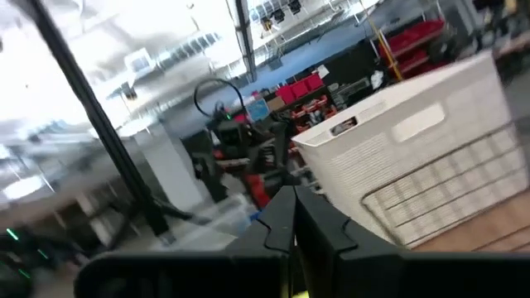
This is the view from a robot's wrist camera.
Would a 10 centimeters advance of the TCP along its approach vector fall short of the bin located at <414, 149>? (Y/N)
Y

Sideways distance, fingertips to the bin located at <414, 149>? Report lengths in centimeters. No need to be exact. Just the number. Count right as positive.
+20

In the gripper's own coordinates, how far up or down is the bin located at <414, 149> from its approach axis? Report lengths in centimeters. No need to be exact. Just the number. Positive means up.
-8

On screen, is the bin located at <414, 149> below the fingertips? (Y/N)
N

